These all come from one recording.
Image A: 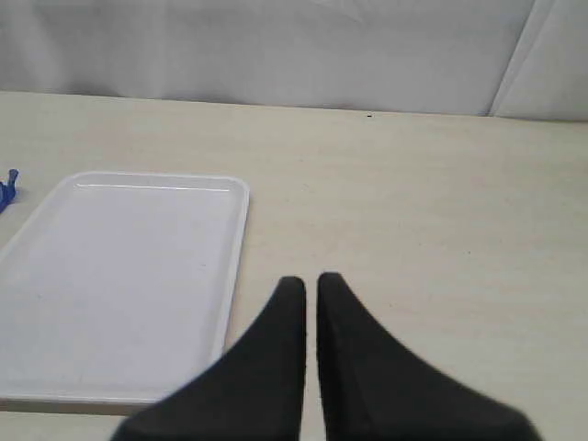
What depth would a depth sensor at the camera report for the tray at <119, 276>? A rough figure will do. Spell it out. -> three hundred seventy-seven millimetres
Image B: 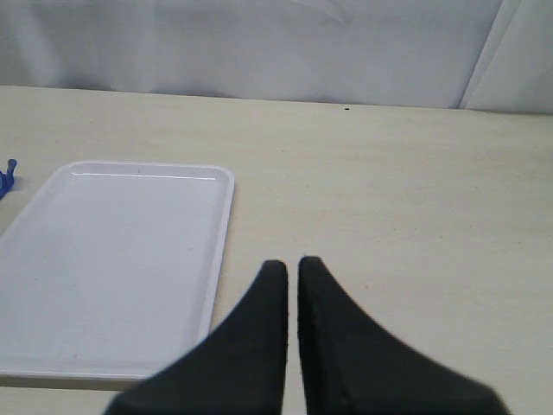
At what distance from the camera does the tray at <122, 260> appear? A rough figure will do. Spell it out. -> three hundred seventy-seven millimetres
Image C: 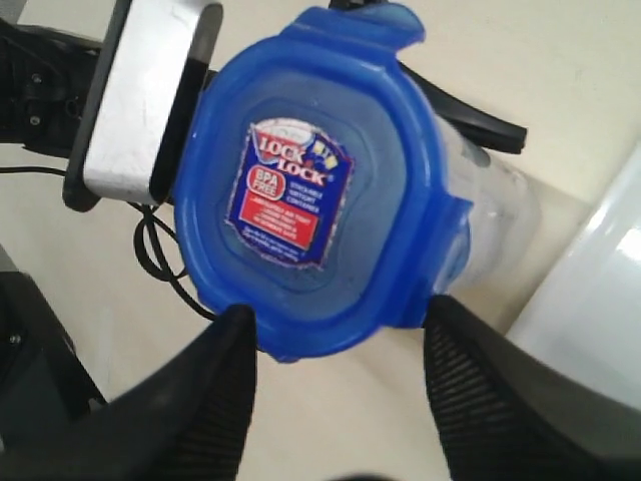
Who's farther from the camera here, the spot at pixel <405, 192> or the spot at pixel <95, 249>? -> the spot at pixel <95, 249>
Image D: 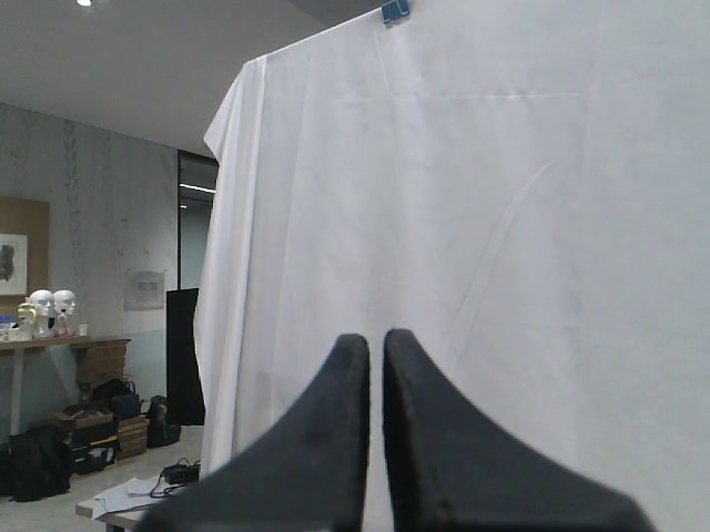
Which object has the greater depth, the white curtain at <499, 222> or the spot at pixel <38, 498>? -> the spot at pixel <38, 498>
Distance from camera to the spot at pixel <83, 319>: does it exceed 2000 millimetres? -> yes
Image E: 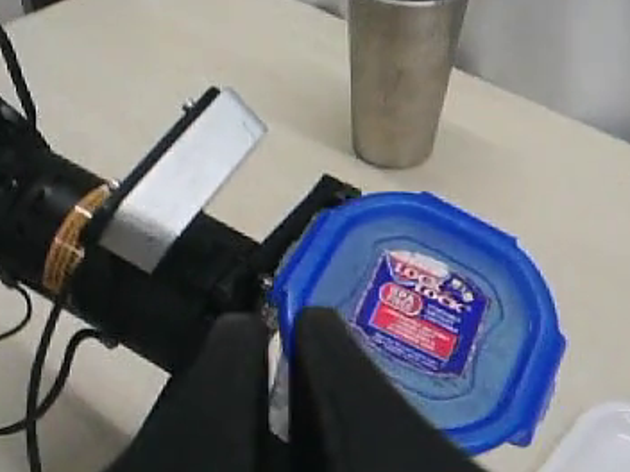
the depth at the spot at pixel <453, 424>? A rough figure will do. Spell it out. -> two hundred fifty millimetres
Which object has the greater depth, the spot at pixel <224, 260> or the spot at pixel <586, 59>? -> the spot at pixel <586, 59>
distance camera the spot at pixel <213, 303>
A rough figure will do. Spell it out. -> three hundred thirty-six millimetres
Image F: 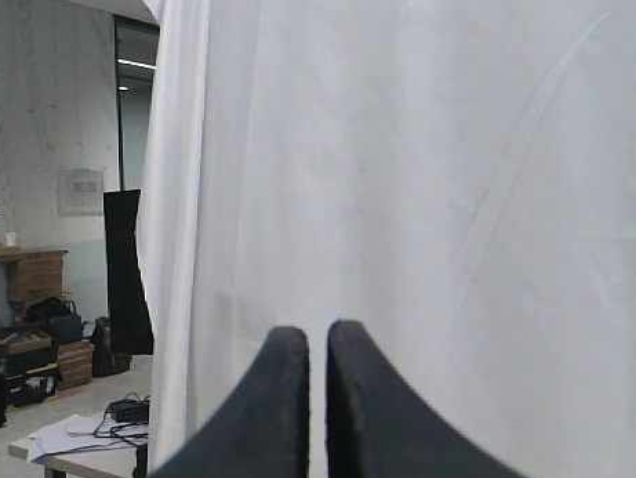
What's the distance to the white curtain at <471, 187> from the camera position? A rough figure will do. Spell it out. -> eight hundred eighteen millimetres
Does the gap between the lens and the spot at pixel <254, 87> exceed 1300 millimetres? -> no
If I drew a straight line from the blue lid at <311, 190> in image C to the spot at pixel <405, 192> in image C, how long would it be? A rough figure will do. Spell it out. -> twenty-seven millimetres
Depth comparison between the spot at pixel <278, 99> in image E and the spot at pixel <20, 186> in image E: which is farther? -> the spot at pixel <278, 99> in image E
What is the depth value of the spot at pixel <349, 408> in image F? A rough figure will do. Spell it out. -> eighty-eight millimetres
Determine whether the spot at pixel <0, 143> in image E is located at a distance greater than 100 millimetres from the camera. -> yes
